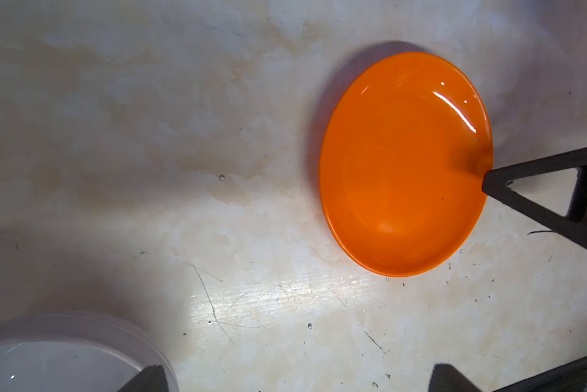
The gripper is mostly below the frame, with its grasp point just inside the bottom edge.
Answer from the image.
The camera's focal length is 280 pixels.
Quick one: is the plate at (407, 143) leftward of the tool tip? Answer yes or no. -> no
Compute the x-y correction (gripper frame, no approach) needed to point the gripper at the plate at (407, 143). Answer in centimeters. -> Move 9.2 cm right and 4.3 cm up.
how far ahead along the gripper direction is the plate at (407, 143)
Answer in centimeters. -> That'd be 16.1 cm.
